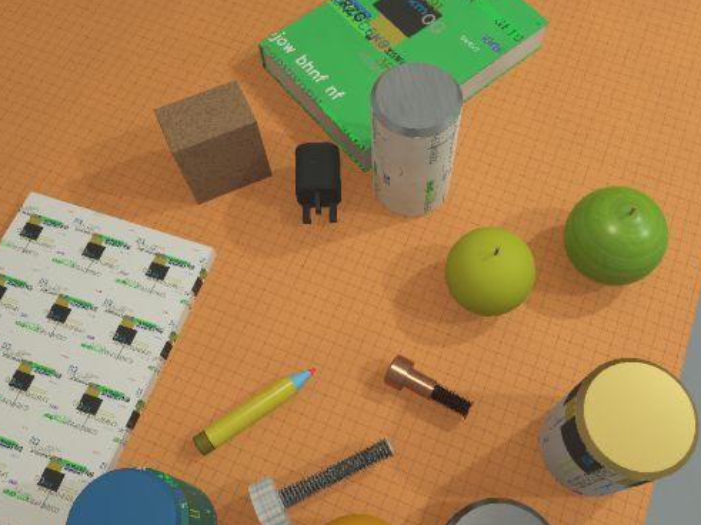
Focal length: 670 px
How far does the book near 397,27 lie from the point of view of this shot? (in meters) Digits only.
0.618
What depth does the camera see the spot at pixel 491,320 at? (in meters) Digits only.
0.530
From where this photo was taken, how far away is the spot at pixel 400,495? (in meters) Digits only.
0.477
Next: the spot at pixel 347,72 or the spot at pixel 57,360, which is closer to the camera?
spot at pixel 57,360
